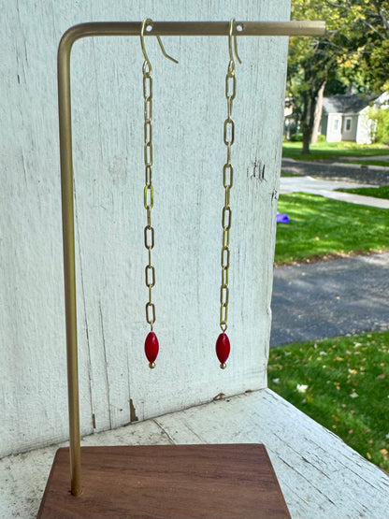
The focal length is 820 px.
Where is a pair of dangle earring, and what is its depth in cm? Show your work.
Pixel: (149, 195)
Endpoints: (149, 19), (222, 367)
Size in the image = sqrt((222 - 149)^2 + (367 - 19)^2) = 356 px
Physical size: about 11.6 cm
Distance from the camera = focal length * physical size / size in the image = 820 * 11.6 / 356 = 26.7 cm
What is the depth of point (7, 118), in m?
0.24
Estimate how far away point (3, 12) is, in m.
0.23
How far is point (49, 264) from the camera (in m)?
0.25
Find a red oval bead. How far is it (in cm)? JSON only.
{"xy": [151, 347], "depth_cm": 22.2}
